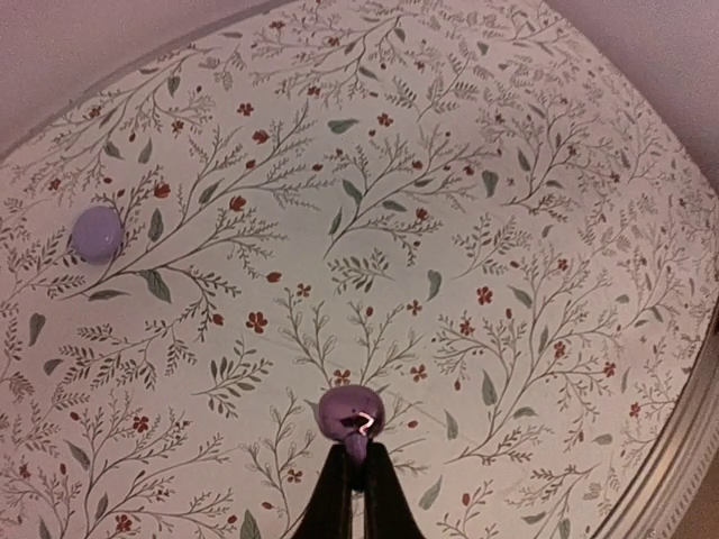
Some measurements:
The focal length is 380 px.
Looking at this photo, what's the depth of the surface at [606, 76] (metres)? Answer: 0.495m.
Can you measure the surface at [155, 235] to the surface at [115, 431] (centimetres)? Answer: approx 16.9cm
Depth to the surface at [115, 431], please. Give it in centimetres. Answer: The surface at [115, 431] sits about 24.4cm away.
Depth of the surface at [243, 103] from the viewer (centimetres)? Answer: Roughly 35.5cm from the viewpoint.
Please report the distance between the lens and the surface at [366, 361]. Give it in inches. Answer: 11.7in.
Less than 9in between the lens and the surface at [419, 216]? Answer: No
